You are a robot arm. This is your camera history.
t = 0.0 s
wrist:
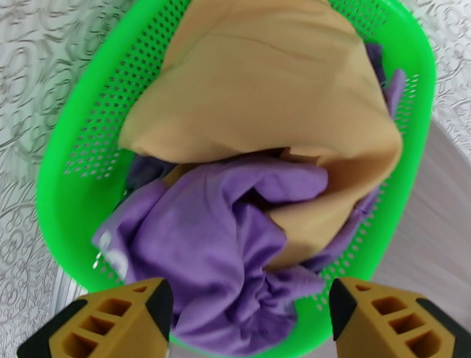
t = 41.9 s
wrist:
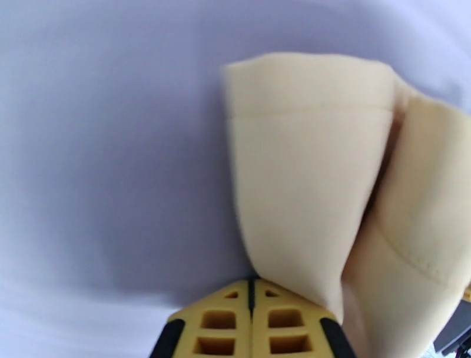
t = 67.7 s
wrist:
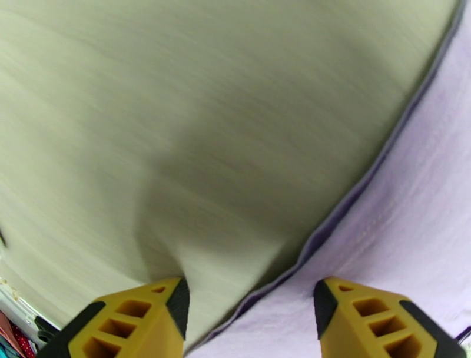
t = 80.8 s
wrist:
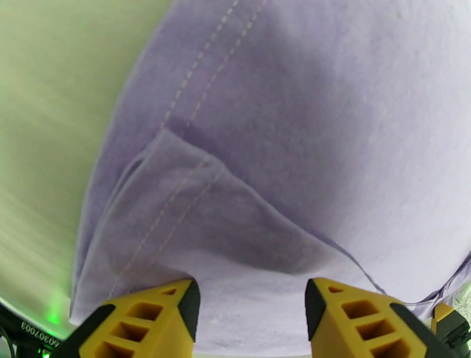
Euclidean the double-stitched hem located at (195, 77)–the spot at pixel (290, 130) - 3 centimetres
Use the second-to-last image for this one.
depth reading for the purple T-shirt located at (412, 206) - 7 centimetres
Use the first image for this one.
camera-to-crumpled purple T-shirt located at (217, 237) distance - 13 centimetres
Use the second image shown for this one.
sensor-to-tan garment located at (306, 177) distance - 6 centimetres
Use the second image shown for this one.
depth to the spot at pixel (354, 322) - 7 centimetres
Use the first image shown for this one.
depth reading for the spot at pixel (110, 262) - 15 centimetres
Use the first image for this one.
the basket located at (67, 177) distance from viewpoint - 16 centimetres
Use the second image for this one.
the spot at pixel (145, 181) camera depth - 7 centimetres
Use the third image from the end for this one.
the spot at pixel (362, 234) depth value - 8 centimetres
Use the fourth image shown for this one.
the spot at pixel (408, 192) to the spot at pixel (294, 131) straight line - 8 centimetres
